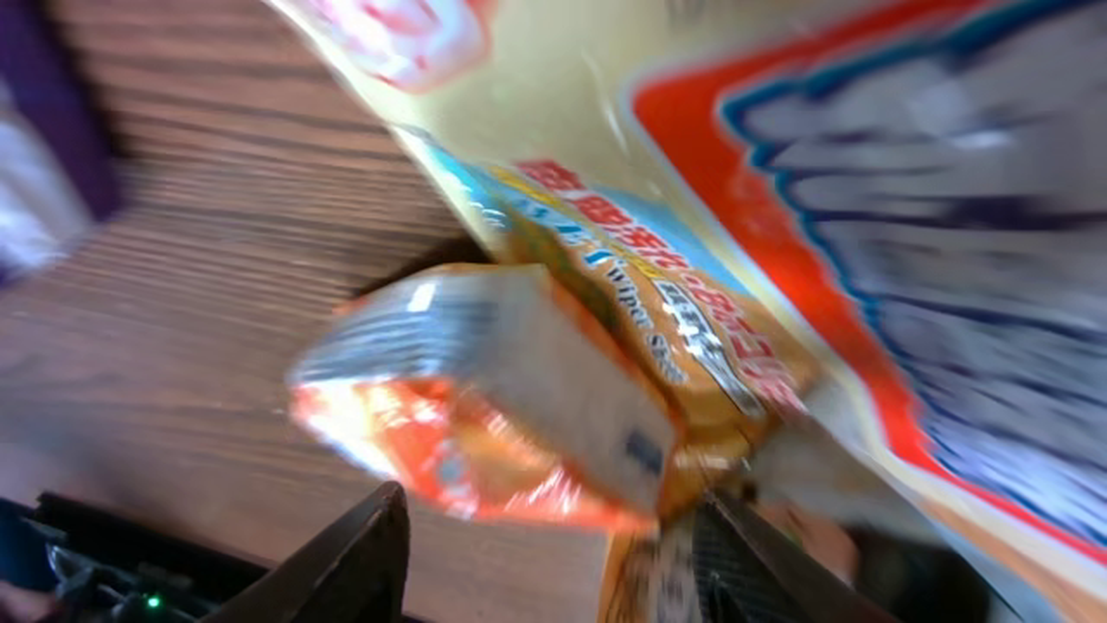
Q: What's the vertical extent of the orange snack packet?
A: 1.5 inches
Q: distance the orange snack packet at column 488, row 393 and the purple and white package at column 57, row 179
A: 3.9 inches
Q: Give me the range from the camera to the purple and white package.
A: 4.4 inches
